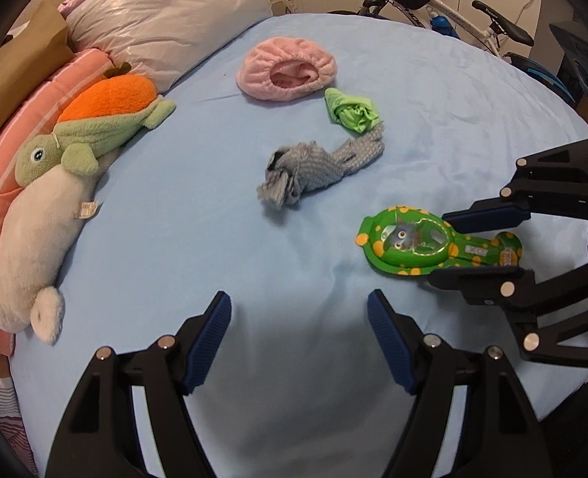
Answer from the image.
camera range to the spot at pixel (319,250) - 0.149 metres
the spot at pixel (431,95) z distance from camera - 0.208 metres
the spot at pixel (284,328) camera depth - 0.131 metres
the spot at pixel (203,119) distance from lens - 0.236 metres
